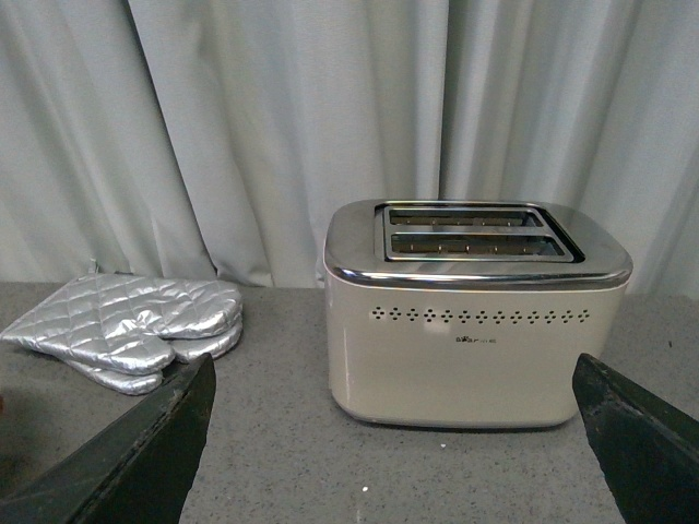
The toaster sideways from the fingers: how far? A rough figure will do. Say it as you would aloud.
right nine centimetres
gripper pushed 25 centimetres where it points... still short of the toaster? Answer yes or no.
no
